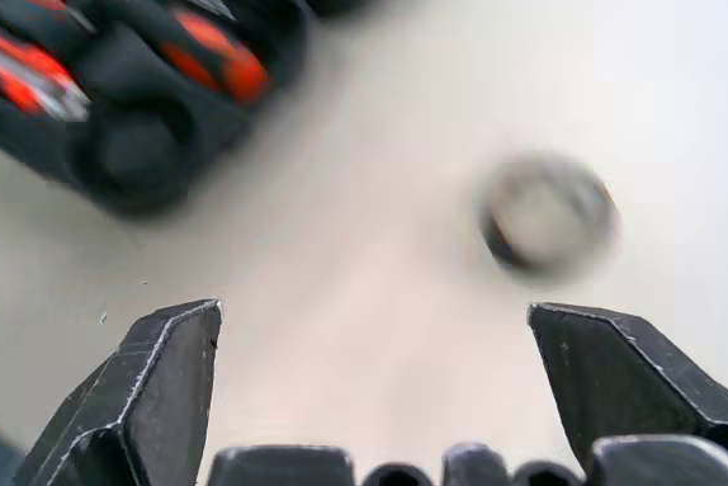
Prompt: what depth is the tape roll at
Answer in a sentence.
Response: I'd say 22.3cm.

Prompt: need width of the tape roll
Tell me briefly.
Response: About 5.7cm.

